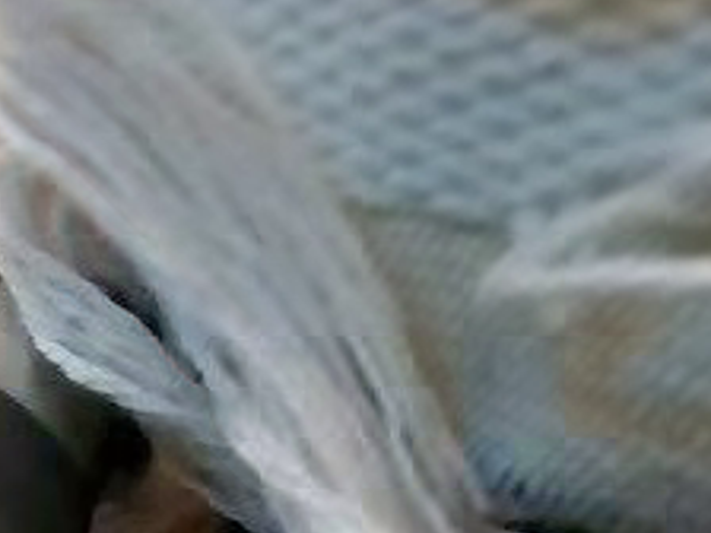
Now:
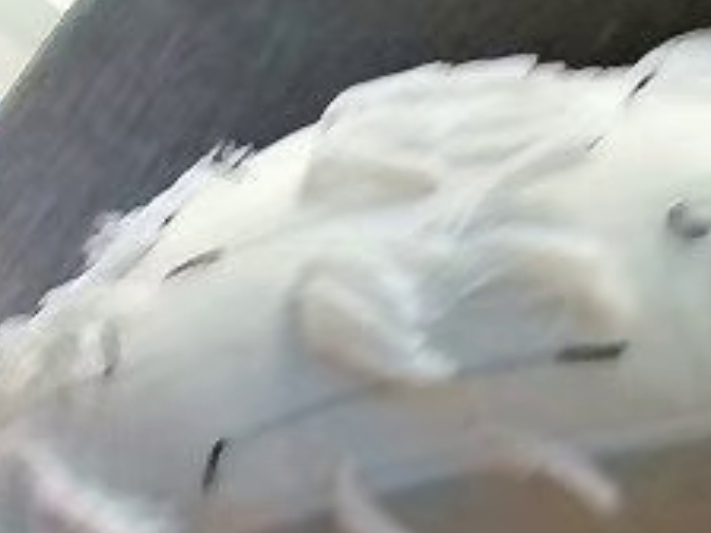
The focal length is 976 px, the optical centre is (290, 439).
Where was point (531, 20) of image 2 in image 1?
out of view
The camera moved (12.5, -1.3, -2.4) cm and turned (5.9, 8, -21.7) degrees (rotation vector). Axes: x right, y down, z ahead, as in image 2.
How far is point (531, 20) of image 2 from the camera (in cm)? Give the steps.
Same point in image 1: out of view, so can't triangulate
Estimated depth ≈ 72.7 cm
